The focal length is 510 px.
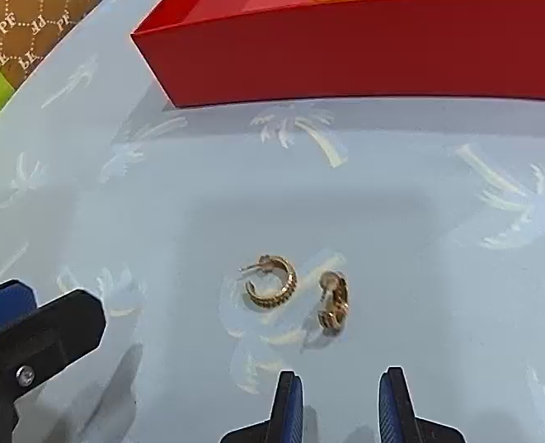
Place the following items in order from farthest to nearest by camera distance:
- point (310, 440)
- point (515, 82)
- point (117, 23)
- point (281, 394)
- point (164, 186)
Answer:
point (117, 23) > point (164, 186) > point (515, 82) > point (310, 440) > point (281, 394)

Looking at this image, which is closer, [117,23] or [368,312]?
[368,312]

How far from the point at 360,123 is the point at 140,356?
126 millimetres

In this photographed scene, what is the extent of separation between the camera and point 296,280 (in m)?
0.172

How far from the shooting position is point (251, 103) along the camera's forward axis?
0.793 ft

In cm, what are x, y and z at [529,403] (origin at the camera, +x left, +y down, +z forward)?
(-6.9, 4.9, 12.0)

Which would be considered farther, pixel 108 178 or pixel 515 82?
pixel 108 178

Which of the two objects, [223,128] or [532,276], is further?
[223,128]

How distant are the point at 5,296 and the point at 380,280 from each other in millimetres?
129

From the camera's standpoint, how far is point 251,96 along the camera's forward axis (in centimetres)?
23.8

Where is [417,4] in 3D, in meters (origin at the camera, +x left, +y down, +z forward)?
(-0.050, -0.079, 0.167)

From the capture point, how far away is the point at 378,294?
0.517ft

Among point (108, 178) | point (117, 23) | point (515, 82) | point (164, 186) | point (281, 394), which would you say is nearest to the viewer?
point (281, 394)

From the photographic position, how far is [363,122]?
207 mm

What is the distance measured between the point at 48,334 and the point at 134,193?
0.374ft

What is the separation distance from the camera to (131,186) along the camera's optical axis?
23.6 cm

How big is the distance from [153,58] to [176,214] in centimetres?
8.1

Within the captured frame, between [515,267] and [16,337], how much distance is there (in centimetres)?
14.6

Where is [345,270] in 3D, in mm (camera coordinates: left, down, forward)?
(-24, 16, 167)

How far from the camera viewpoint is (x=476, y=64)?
18.0 centimetres

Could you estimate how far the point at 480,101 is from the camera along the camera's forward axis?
0.629 feet

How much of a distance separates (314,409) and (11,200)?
225 millimetres

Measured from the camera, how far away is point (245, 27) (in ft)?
0.665
